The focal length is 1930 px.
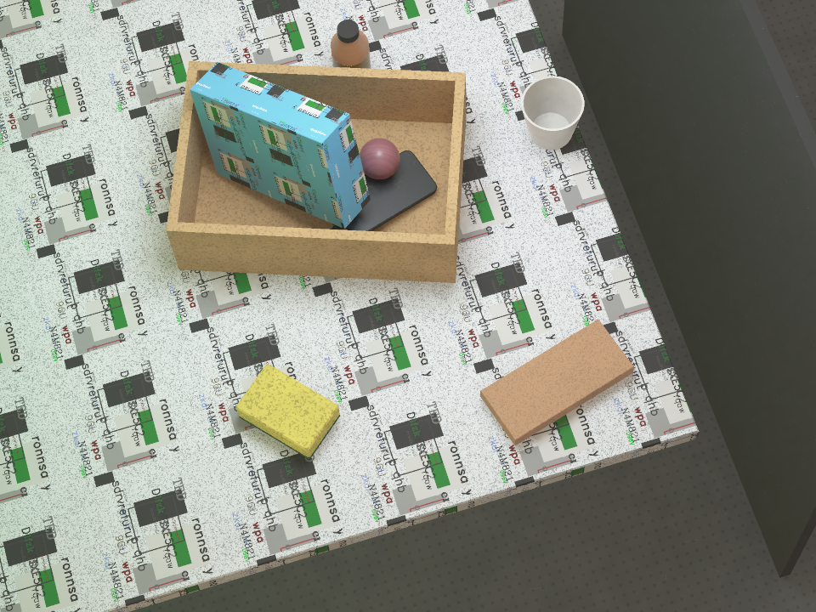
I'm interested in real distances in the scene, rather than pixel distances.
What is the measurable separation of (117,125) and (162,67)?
111mm

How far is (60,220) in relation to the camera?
2.686m

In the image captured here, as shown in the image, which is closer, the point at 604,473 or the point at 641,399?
the point at 641,399

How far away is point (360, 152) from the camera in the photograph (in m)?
2.635

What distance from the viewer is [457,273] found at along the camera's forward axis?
2632 millimetres

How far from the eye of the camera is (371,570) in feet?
11.166

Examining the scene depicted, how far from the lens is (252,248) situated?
2.571 metres

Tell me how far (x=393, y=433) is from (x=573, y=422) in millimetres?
237

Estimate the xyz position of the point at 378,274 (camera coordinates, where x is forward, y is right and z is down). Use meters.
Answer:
(2.617, -0.040, -0.043)

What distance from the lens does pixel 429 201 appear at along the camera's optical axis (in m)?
2.675

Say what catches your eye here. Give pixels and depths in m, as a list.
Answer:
- ball (379, 158): 2.617 m
- box (281, 144): 2.527 m

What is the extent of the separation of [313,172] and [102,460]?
1.540ft

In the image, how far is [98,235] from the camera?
2.675m

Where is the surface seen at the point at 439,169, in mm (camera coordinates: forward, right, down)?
(2696, 43, -191)

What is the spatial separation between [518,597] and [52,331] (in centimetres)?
112.1

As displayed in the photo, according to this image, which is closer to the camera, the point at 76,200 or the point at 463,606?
the point at 76,200

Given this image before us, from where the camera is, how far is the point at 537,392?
2533mm

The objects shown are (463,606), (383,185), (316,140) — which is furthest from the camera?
(463,606)
